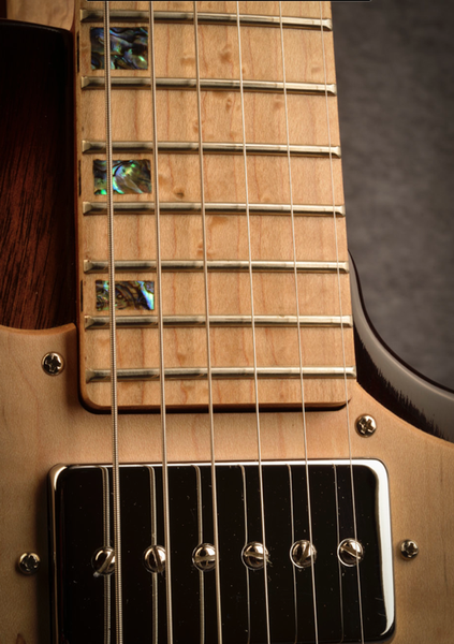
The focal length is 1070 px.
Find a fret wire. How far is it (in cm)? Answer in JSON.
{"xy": [207, 85], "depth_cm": 23.7}
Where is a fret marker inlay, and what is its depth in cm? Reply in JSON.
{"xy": [123, 176], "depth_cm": 23.0}
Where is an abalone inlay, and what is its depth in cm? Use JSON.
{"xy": [120, 48], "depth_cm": 23.6}
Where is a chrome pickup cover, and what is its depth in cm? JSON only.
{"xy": [234, 535], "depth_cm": 21.9}
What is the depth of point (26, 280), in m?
0.233
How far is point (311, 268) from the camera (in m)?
0.236
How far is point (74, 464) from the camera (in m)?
0.218
